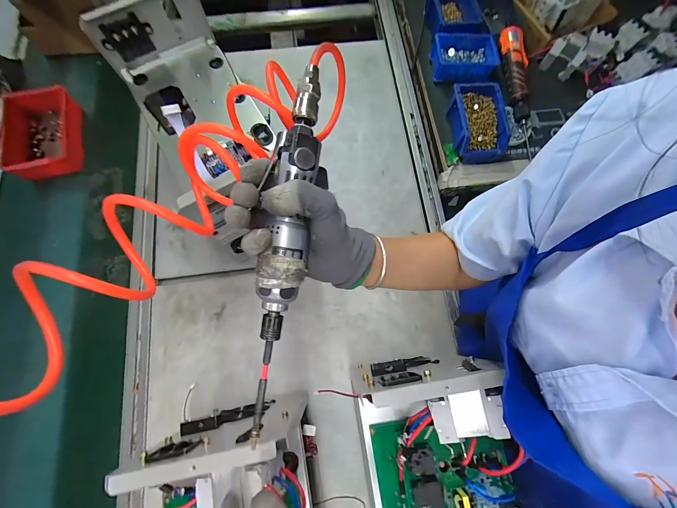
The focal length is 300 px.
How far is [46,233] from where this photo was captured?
0.66 m

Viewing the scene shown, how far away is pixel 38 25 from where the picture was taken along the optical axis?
0.70 m

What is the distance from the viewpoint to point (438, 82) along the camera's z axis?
0.72 m

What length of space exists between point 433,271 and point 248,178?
0.24 m

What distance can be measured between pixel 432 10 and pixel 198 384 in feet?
3.43

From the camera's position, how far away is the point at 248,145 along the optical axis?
0.27 m

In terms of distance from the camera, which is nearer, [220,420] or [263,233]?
[263,233]

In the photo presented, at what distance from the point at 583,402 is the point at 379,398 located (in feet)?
0.56

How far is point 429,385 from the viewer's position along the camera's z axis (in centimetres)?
31.3

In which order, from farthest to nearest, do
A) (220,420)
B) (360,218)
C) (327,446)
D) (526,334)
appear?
1. (360,218)
2. (327,446)
3. (220,420)
4. (526,334)

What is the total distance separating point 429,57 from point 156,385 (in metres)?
0.98

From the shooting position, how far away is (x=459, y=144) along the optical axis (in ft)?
2.12

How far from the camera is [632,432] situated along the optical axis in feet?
0.60

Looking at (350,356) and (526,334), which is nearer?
(526,334)

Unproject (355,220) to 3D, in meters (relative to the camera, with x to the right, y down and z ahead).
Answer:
(0.038, -0.075, 0.655)

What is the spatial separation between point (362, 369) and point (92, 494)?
2.030ft

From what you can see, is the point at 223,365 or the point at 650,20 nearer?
the point at 223,365

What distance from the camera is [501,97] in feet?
2.10

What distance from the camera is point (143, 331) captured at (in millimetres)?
597

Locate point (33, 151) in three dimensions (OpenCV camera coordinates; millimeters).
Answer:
(-693, -232, 673)

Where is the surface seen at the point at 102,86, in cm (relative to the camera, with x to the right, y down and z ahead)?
(-59.0, -41.7, 73.8)

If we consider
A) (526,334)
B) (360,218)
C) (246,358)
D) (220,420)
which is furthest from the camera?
(360,218)

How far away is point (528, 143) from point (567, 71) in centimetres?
22.6
